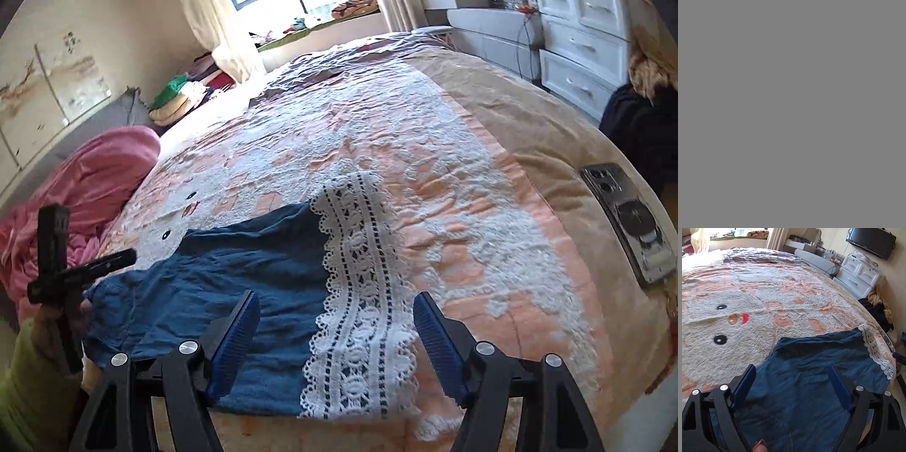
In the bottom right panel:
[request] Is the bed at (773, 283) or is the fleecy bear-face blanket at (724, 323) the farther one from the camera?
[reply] bed
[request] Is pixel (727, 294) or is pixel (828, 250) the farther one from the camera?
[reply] pixel (828, 250)
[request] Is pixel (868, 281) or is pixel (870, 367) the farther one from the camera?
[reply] pixel (868, 281)
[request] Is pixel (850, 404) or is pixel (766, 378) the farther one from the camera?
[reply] pixel (766, 378)
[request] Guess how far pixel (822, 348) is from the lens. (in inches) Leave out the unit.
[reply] 8.7
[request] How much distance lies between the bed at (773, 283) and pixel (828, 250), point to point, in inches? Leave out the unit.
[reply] 76.4
